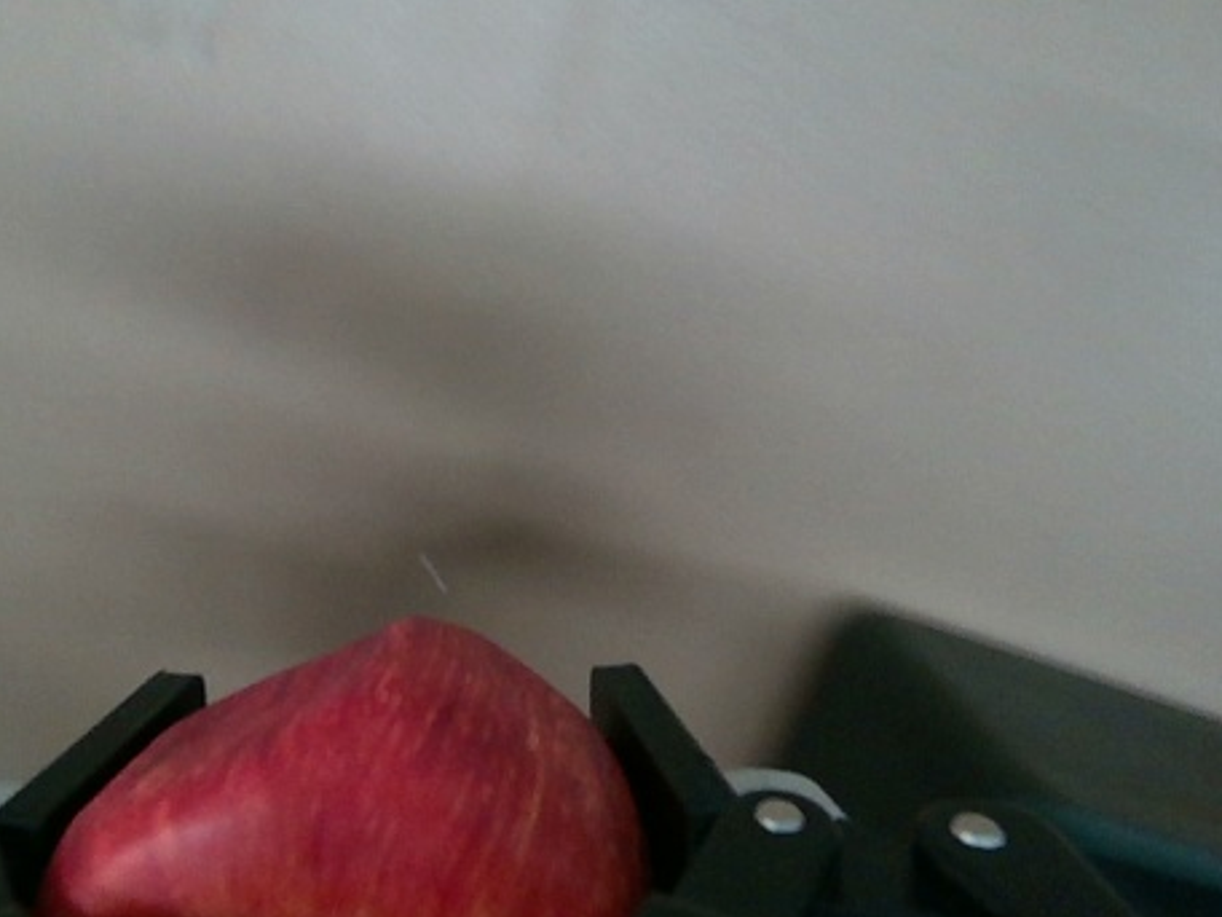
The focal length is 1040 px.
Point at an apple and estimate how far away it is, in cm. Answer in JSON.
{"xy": [395, 792], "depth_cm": 10.7}
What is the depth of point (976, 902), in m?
0.09
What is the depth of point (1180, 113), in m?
0.26
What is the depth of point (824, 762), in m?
0.27
